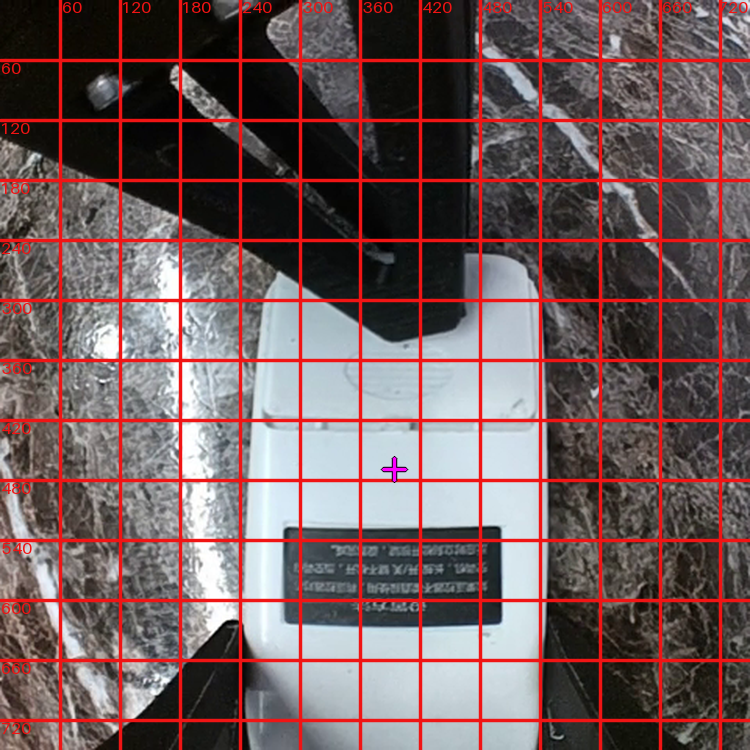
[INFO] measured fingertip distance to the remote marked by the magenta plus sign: 3.6 centimetres
